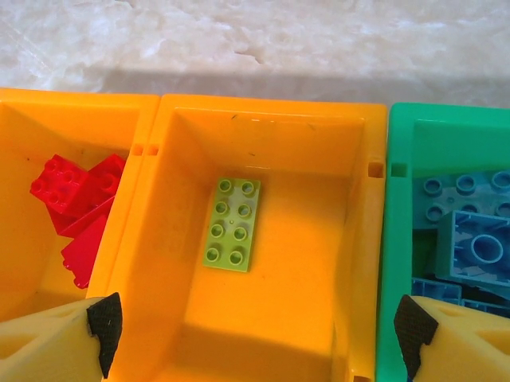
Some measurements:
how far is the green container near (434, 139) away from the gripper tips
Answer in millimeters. 123 millimeters
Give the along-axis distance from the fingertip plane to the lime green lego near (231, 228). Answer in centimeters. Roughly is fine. 12 centimeters
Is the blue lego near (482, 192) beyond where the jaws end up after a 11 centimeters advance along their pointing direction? no
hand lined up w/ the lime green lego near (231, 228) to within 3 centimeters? no
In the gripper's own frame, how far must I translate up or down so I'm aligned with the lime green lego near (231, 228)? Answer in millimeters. down 43 millimeters
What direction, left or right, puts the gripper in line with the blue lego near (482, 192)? right
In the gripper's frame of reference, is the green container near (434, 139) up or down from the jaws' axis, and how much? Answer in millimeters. up 30 millimeters
